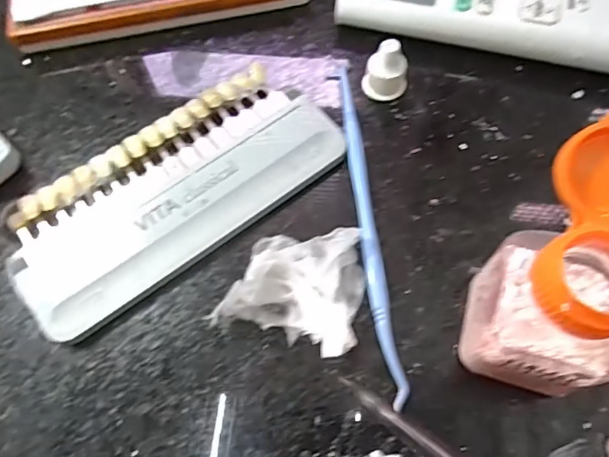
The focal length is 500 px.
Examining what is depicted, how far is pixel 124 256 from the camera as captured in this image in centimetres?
20.8

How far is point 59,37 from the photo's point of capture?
10.02 inches

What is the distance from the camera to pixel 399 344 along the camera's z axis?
0.193 metres

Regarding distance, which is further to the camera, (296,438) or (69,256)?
(69,256)

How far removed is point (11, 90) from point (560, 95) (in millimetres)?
273

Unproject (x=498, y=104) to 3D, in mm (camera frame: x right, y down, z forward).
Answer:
(95, -60, 242)

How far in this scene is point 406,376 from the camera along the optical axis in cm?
18.8

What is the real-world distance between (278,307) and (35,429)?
0.326 ft

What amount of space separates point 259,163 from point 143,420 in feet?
0.375

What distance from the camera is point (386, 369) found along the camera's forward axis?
188 mm

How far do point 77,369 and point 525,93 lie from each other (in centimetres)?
23.6

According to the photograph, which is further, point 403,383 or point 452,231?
point 452,231

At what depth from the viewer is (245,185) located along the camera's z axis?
8.62 inches

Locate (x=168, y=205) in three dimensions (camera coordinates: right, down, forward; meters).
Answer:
(-0.059, -0.010, 0.215)

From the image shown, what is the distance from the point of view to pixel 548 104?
24.1cm

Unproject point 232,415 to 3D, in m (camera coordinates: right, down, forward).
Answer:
(-0.027, 0.069, 0.184)

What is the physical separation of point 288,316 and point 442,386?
2.52 inches

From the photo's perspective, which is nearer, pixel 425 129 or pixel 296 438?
pixel 296 438

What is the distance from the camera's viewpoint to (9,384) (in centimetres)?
19.0

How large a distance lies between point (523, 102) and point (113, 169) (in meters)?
0.196

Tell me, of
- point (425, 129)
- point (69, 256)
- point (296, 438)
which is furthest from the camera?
point (425, 129)

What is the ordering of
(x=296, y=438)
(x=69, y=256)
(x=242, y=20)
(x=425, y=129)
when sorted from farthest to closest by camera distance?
1. (x=242, y=20)
2. (x=425, y=129)
3. (x=69, y=256)
4. (x=296, y=438)

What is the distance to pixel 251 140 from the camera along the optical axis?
0.748 ft
